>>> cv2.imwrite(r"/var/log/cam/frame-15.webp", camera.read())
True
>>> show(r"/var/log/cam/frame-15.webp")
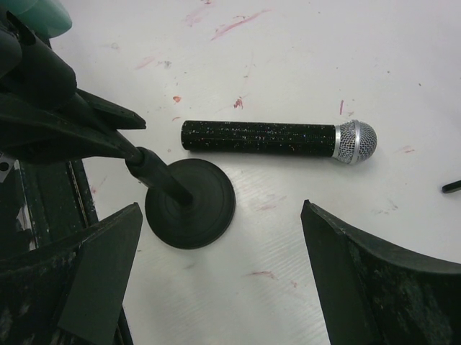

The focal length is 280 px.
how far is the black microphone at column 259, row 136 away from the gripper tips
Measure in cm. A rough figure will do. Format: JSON {"answer_cm": 20}
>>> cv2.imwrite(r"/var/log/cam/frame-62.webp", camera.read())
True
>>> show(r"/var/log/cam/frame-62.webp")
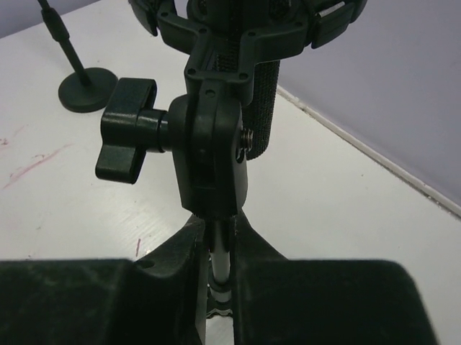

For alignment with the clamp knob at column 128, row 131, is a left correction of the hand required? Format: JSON {"answer": true}
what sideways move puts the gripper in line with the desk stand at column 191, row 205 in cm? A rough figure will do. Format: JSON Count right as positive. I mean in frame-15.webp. {"right_cm": -4}
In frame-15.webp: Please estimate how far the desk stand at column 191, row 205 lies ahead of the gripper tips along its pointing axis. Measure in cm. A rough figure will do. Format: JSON {"answer_cm": 11}
